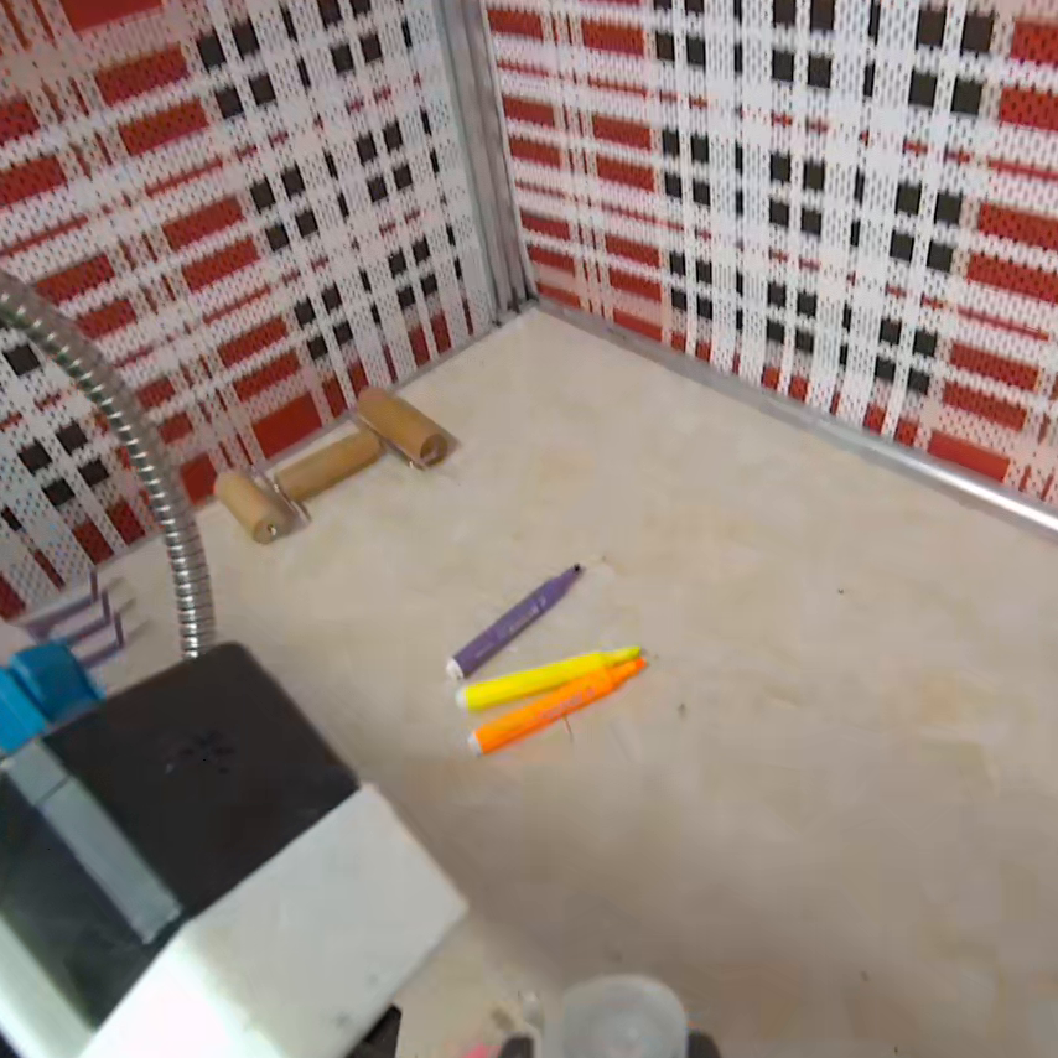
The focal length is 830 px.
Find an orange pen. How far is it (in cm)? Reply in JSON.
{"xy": [590, 688], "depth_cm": 54.6}
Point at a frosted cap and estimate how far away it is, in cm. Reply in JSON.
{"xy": [622, 1014], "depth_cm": 8.3}
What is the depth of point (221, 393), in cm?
75.4
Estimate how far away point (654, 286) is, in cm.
82.1
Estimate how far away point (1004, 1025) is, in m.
0.40
